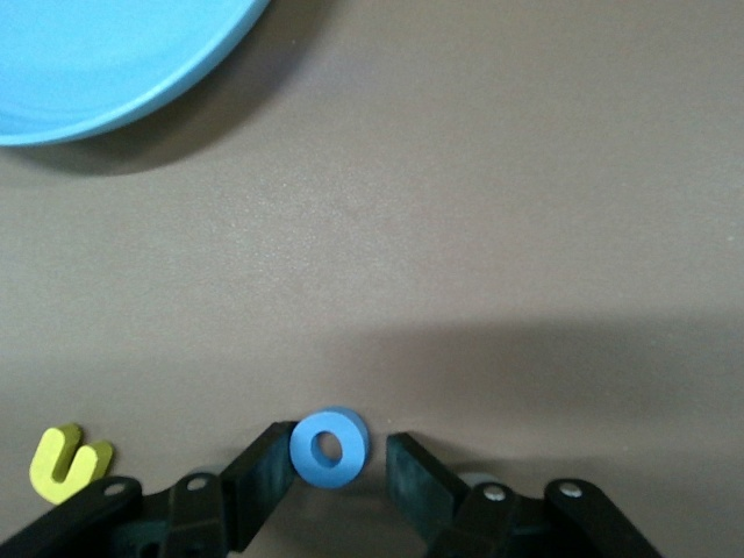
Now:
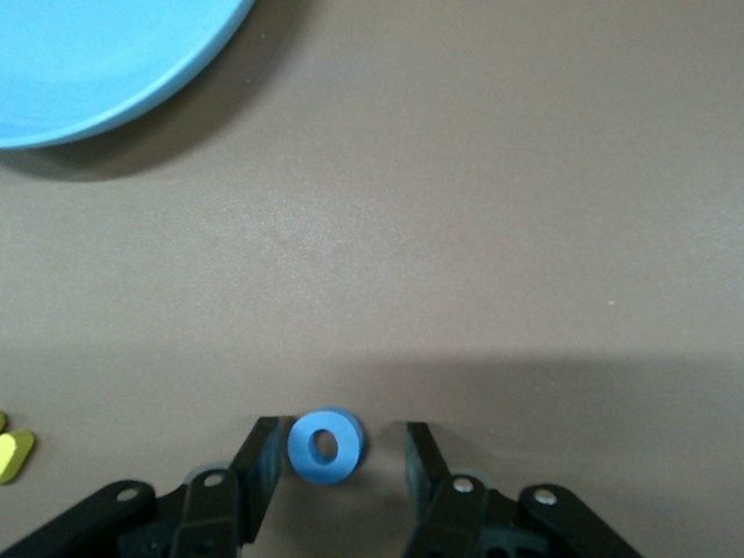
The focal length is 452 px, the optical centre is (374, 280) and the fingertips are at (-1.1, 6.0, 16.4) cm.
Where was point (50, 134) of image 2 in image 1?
[73, 127]
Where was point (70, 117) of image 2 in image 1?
[95, 108]
